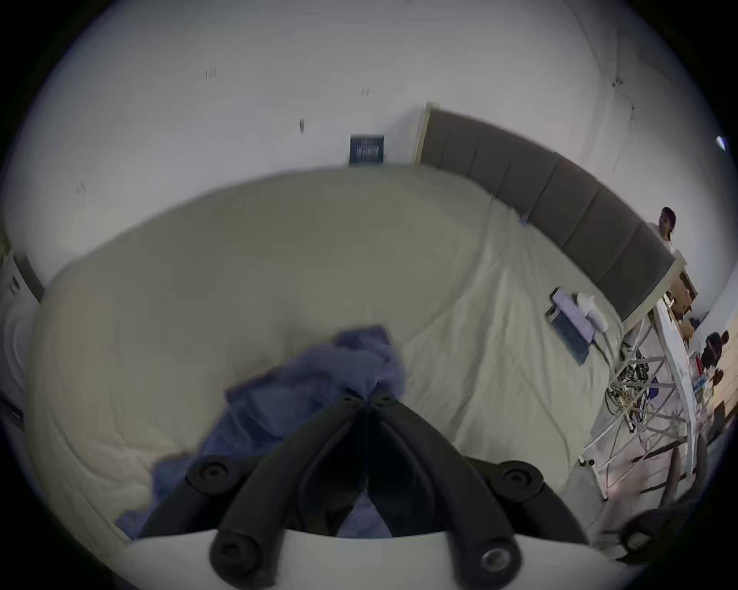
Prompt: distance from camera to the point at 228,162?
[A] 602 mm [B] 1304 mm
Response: [A] 602 mm

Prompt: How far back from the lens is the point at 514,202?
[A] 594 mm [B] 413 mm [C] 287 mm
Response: [A] 594 mm

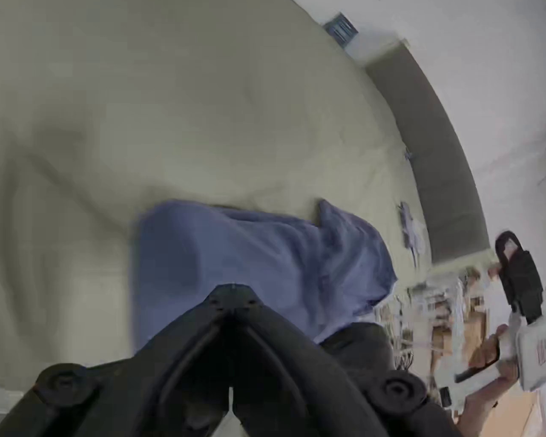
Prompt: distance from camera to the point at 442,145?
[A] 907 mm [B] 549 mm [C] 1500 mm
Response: [A] 907 mm

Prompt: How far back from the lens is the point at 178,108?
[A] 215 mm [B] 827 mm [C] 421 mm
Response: [A] 215 mm

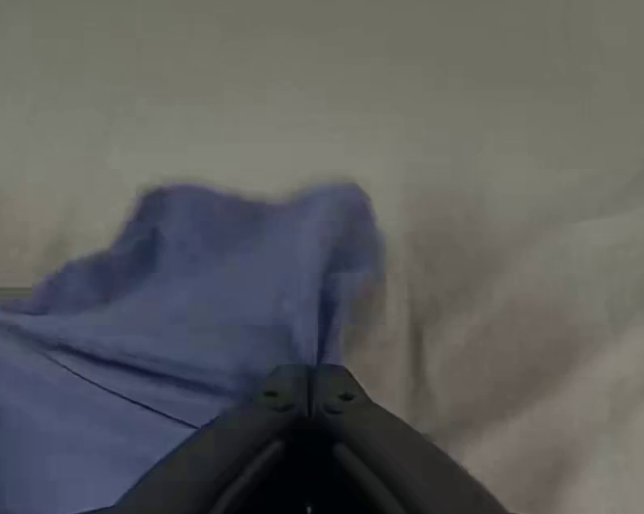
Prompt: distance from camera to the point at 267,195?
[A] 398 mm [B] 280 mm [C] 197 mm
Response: [B] 280 mm

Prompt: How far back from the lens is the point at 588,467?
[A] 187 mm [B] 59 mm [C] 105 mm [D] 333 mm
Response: [A] 187 mm

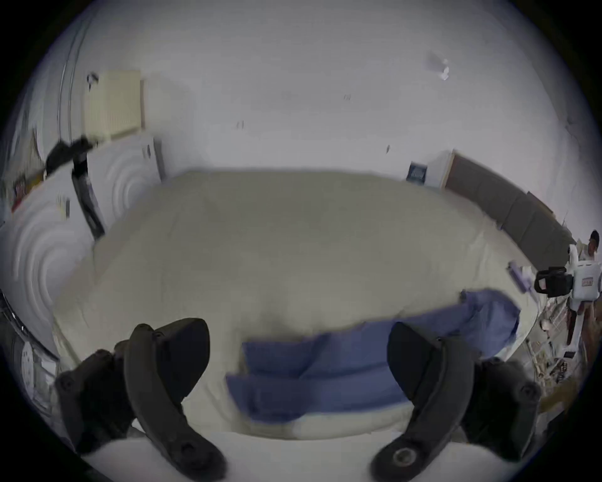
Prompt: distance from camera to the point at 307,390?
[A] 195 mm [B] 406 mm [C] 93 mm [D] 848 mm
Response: [A] 195 mm

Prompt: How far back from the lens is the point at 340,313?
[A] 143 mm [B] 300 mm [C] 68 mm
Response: [B] 300 mm

